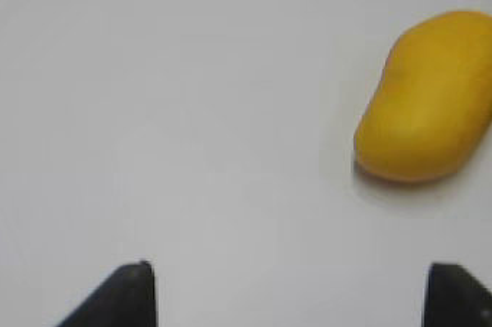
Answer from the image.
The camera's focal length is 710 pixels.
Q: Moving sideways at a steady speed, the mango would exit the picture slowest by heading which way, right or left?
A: left
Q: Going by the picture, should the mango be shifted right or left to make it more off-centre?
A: right
